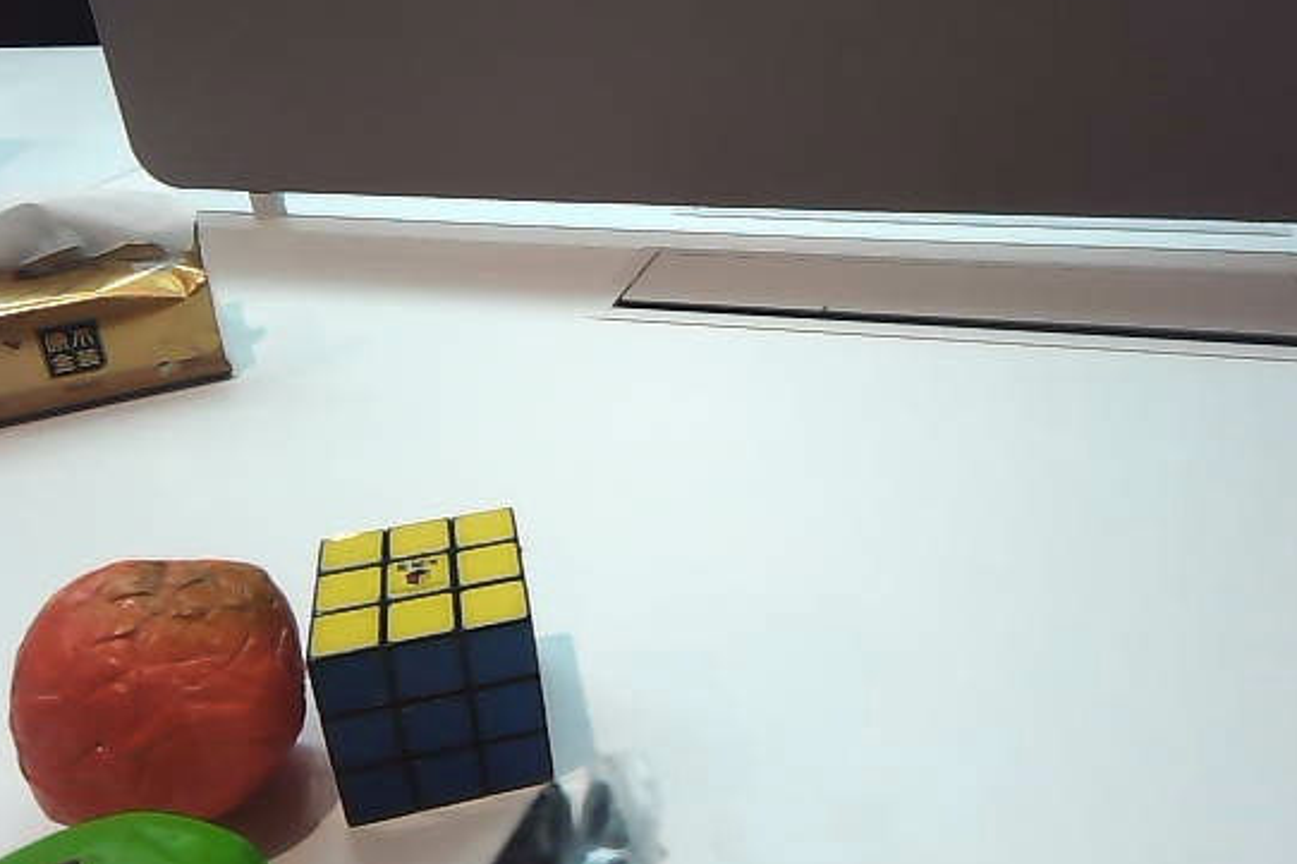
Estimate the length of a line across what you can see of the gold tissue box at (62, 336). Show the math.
Physical size ≈ 7.0 cm
Edge pixels: (48, 266), (77, 404)
Size in the image = √((77 - 48)² + (404 - 266)²) = 141 px
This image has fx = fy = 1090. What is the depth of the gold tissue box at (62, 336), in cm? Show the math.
Distance from the camera = focal length · physical size / size in the image = 1090 · 7.0 / 141 = 54.1 cm
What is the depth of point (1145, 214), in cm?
64.1
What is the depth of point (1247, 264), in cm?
62.7
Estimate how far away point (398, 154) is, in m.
0.753
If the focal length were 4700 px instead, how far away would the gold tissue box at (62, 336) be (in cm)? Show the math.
Distance from the camera = focal length · physical size / size in the image = 4700 · 7.0 / 141 = 233.3 cm
